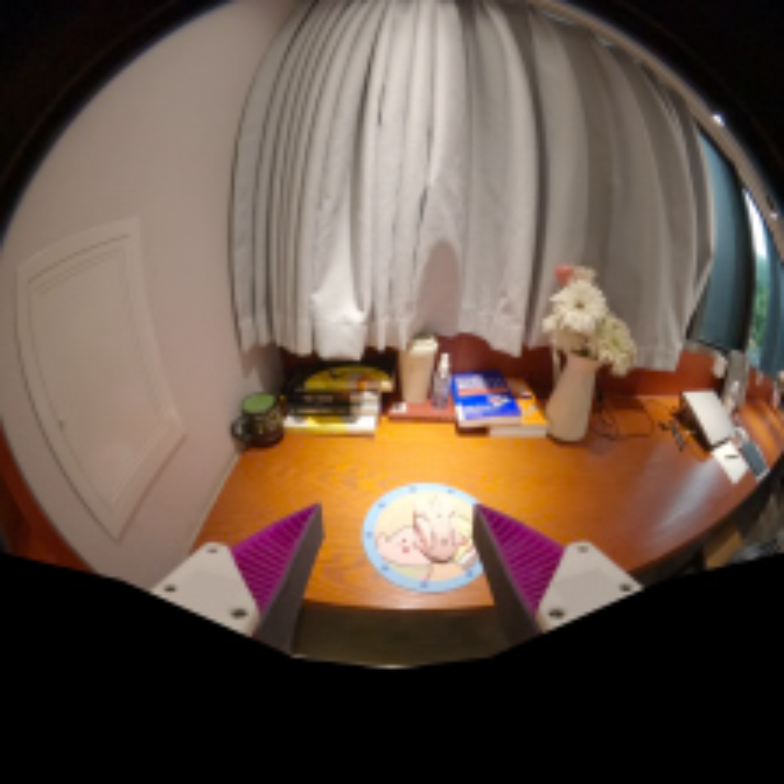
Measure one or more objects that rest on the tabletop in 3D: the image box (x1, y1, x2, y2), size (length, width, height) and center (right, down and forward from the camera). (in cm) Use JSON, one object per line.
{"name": "round cartoon placemat", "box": [364, 483, 483, 592], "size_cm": [19.9, 18.3, 4.5], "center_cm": [4.8, 21.2, 44.9]}

